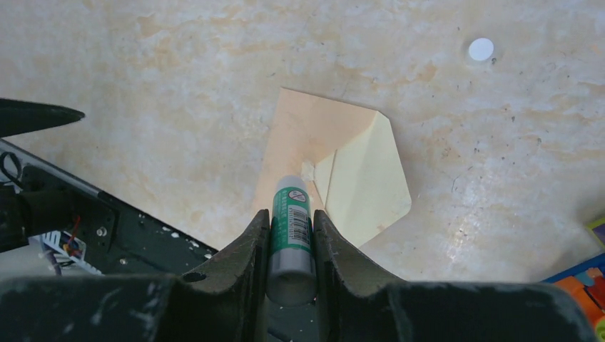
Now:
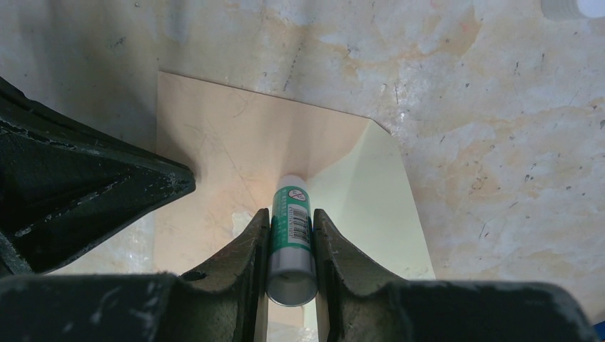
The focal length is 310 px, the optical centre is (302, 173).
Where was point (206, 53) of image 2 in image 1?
[308, 80]
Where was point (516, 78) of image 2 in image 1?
[459, 92]
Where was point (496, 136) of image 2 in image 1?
[453, 124]
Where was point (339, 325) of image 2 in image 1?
on the gripper
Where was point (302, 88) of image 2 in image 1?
[350, 96]
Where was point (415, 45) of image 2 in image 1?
[405, 77]
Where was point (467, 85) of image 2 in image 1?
[433, 96]
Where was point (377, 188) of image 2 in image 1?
[386, 152]
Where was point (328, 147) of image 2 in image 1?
[361, 126]
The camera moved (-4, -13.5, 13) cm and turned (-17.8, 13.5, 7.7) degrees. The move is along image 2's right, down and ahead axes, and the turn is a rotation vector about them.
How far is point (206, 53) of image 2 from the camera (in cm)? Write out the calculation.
In image 1: (308, 80)
Lens distortion: small
Corrected for the turn = (308, 80) rotated by (17.8, -13.5, -7.7) degrees = (206, -40)
Parallax in y = -40 - 53 = -93 px
Pixels from centre = -40 - 173 = -213 px
Depth = (focal length × move down - pixels from centre × move ahead) / parallax = (310 × (-13.5) - (-213) × 13) / (-93) = (-4185 - (-2769)) / (-93) = -1416 / (-93) = 15.2 cm
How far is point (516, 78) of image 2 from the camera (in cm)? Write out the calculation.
In image 1: (459, 92)
Lens distortion: small
Corrected for the turn = (459, 92) rotated by (17.8, -13.5, -7.7) degrees = (372, -29)
Parallax in x = 372 - 516 = -144 px
Pixels from centre = 372 - 302 = 70 px
Depth = (focal length × move right - pixels from centre × move ahead) / parallax = (310 × (-4) - 70 × 13) / (-144) = (-1240 - 910) / (-144) = -2150 / (-144) = 14.9 cm
